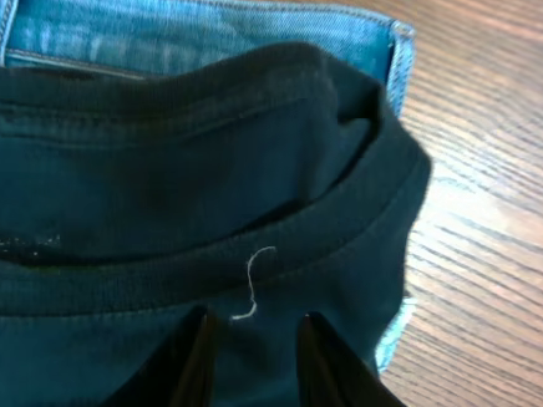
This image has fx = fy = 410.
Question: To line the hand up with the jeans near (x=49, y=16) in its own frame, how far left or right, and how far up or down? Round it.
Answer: It's 0.08 m to the left and 0.06 m up in the gripper's frame.

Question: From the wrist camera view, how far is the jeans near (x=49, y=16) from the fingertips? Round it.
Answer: 0.14 m away.

